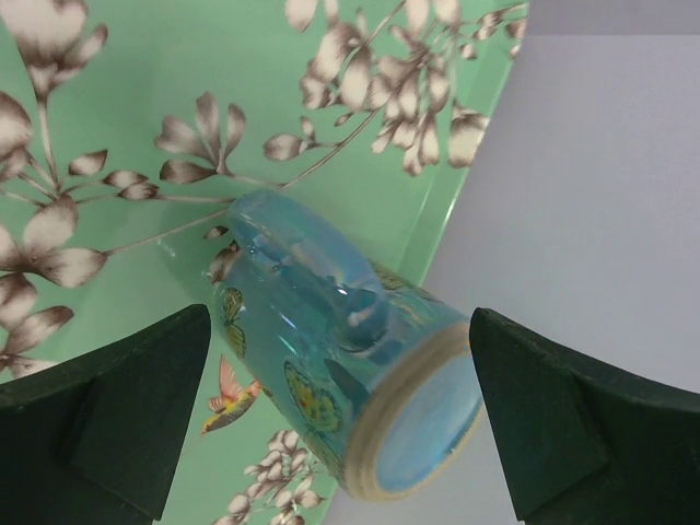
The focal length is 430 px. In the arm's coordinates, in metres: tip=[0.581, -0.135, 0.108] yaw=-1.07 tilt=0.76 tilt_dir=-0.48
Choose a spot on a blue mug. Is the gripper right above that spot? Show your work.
Blue mug: at (361, 358)
Spot straight below the gripper: (339, 315)
Offset right in the image ≈ 0.000 m
Offset up in the image ≈ -0.012 m
Image right, in the arm's axes = (cos(yaw), sin(yaw)) = (cos(-1.07), sin(-1.07)) = (0.480, -0.877)
Image up, in the arm's axes = (-sin(yaw), cos(yaw)) = (0.877, 0.480)
Move = offset right * image right + offset up * image up = 0.000 * (0.480, -0.877) + (-0.012) * (0.877, 0.480) = (-0.011, -0.006) m
New position = tip + move = (0.581, -0.135) + (-0.011, -0.006) = (0.570, -0.141) m
Distance to move = sqrt((-0.011)^2 + (-0.006)^2) = 0.013 m
Lined up (within 0.02 m)? 0.013 < 0.02, so yes
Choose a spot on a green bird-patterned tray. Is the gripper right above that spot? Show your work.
Green bird-patterned tray: at (147, 112)
Spot straight below the gripper: (339, 315)
Offset right in the image ≈ -0.028 m
Offset up in the image ≈ 0.060 m
Image right, in the arm's axes = (cos(yaw), sin(yaw)) = (cos(-1.07), sin(-1.07)) = (0.480, -0.877)
Image up, in the arm's axes = (-sin(yaw), cos(yaw)) = (0.877, 0.480)
Move = offset right * image right + offset up * image up = -0.028 * (0.480, -0.877) + 0.060 * (0.877, 0.480) = (0.039, 0.053) m
New position = tip + move = (0.581, -0.135) + (0.039, 0.053) = (0.620, -0.082) m
Distance to move = sqrt(0.039^2 + 0.053^2) = 0.066 m
Lined up (within 0.02 m)? 0.066 >= 0.02, so no
